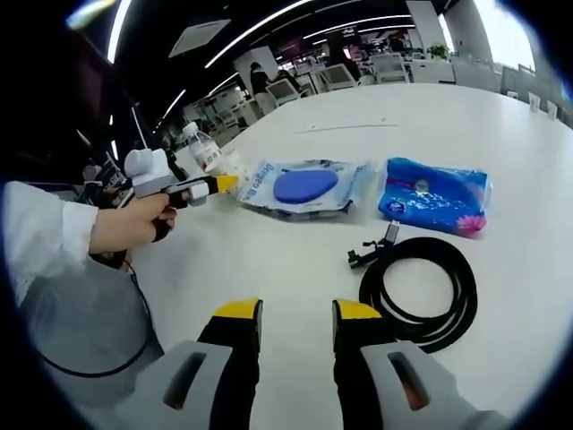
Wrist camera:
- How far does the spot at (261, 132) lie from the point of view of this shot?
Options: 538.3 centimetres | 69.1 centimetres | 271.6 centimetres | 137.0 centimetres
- 69.1 centimetres
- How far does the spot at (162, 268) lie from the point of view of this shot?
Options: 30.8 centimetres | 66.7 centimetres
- 30.8 centimetres
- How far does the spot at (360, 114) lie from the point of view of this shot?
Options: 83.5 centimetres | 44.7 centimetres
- 44.7 centimetres
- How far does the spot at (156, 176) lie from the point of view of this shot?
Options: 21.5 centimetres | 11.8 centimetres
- 21.5 centimetres
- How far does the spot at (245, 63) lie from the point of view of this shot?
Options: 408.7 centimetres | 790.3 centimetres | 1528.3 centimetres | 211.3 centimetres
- 408.7 centimetres
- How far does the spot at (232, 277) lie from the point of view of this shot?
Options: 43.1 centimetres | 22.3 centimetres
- 22.3 centimetres
